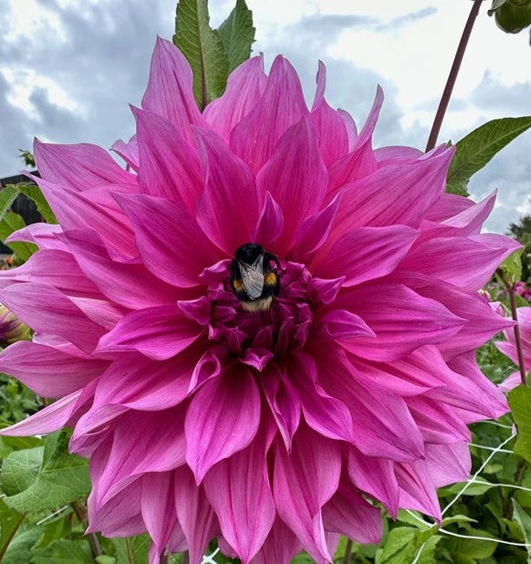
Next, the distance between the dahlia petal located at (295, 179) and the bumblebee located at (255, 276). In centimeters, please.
approx. 3.4 centimeters
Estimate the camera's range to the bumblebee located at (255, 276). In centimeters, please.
approx. 24.9 centimeters
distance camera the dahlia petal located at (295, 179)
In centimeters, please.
approx. 26.0 centimeters
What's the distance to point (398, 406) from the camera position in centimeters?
approx. 24.7 centimeters
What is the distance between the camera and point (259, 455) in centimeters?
approx. 25.8 centimeters
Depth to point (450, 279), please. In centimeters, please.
approx. 26.4 centimeters
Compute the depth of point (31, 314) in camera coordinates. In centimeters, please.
approx. 25.1 centimeters
